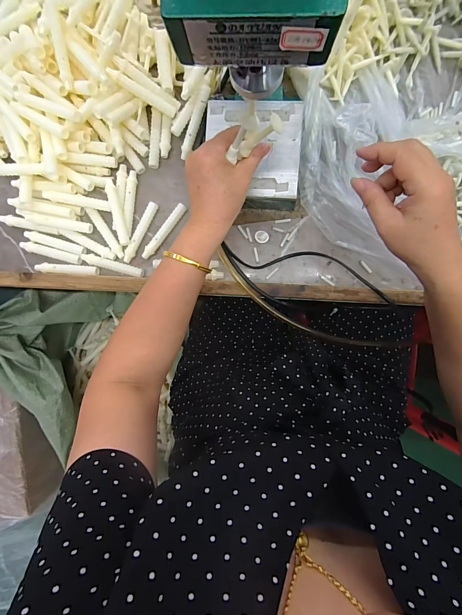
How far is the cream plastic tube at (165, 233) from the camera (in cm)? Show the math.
Endpoints: (184, 205), (143, 258)
Physical span: about 9.6 cm
Span in the image = sqrt((184 - 143)^2 + (258 - 205)^2) = 67 px
Focal length: about 300 px
Distance from the camera = focal length * physical span / span in the image = 300 * 9.6 / 67 = 43.0 cm
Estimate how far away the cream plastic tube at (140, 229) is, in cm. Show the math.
Endpoints: (154, 203), (125, 262)
Physical span: about 9.6 cm
Span in the image = sqrt((154 - 125)^2 + (262 - 203)^2) = 66 px
Distance from the camera = focal length * physical span / span in the image = 300 * 9.6 / 66 = 43.6 cm
